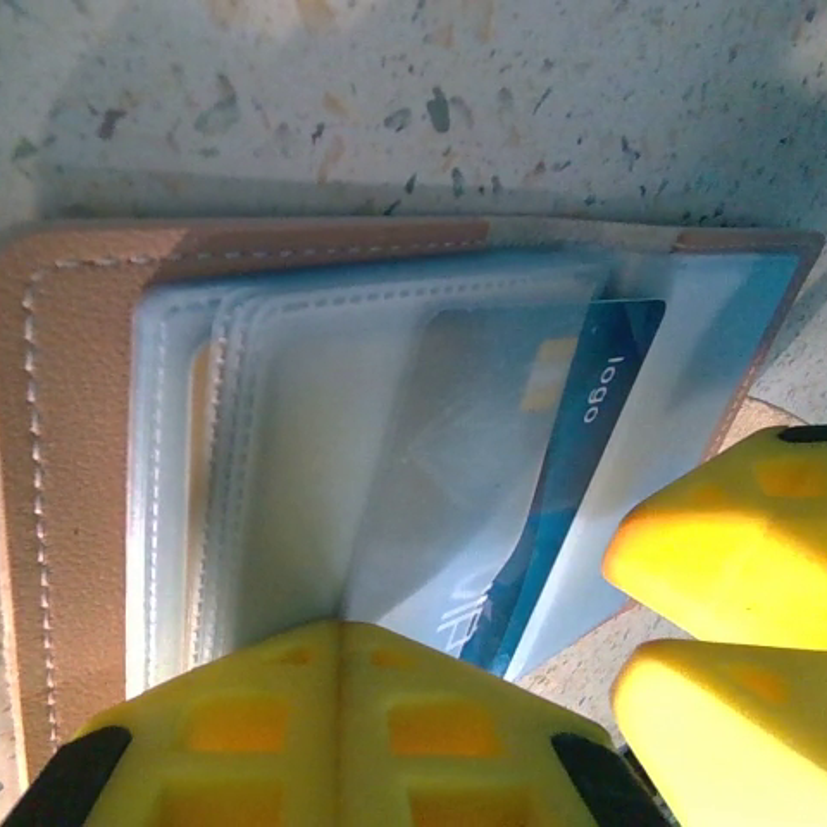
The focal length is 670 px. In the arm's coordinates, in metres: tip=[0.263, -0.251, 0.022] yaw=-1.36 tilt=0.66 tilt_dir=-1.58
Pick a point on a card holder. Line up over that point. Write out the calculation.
Card holder: at (73, 517)
Going straight down, the gripper lands at: (286, 599)
Error right in the picture ≈ -0.026 m
Error up in the picture ≈ 0.032 m
Picture right, in the arm's axes = (cos(yaw), sin(yaw)) = (cos(-1.36), sin(-1.36)) = (0.209, -0.978)
Picture up, in the arm's axes = (-sin(yaw), cos(yaw)) = (0.978, 0.209)
Move = error right × picture right + error up × picture up = -0.026 × (0.209, -0.978) + 0.032 × (0.978, 0.209) = (0.026, 0.032) m
New position = tip + move = (0.263, -0.251) + (0.026, 0.032) = (0.289, -0.219) m
Distance to move = √(0.026² + 0.032²) = 0.041 m
Lined up already (within 0.02 m)? 0.041 ≥ 0.02, so no
